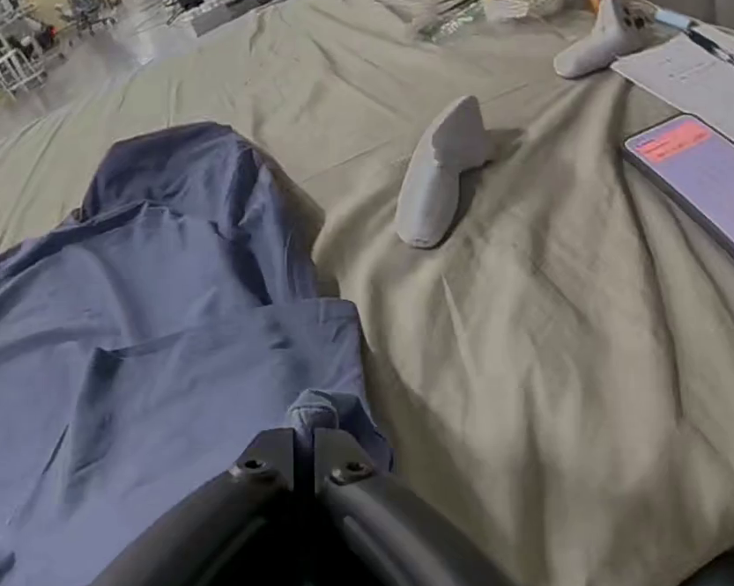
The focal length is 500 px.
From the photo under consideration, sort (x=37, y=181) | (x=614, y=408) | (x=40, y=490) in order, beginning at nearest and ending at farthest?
(x=614, y=408) → (x=40, y=490) → (x=37, y=181)

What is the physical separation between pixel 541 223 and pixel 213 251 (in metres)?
0.230

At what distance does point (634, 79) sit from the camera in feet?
1.257

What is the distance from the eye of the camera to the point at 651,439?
0.660ft

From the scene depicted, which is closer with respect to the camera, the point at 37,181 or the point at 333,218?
the point at 333,218

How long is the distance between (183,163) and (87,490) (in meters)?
0.339

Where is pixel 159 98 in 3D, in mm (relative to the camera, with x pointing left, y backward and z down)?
(332, -710, -310)

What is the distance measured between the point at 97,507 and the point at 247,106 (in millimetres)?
481

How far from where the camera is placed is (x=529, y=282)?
0.935 ft

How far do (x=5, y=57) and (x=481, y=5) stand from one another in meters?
5.610

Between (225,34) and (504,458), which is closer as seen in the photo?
(504,458)

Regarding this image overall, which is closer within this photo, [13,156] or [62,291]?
[62,291]

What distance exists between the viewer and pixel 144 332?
1.080 feet

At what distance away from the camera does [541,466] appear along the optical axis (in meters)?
0.211

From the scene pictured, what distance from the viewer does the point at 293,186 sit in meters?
0.420

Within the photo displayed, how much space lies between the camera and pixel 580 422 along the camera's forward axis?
219 mm

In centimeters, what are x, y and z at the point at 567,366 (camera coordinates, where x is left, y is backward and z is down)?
(-10.1, -24.0, 3.9)

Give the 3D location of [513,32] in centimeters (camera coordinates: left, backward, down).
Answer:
(-17.9, -51.4, -29.6)

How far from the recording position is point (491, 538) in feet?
0.643

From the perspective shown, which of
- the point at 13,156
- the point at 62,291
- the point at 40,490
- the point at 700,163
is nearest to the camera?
the point at 40,490

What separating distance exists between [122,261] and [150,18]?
208.67 inches

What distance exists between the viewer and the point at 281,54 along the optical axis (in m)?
0.677

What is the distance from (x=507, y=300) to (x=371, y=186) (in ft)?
0.523
